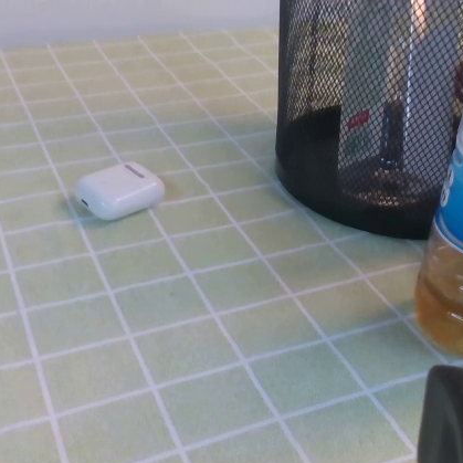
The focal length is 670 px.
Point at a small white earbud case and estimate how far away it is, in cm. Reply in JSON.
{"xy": [120, 190], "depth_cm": 43.6}
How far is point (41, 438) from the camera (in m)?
0.302
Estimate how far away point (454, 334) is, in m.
0.341
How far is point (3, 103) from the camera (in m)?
0.587
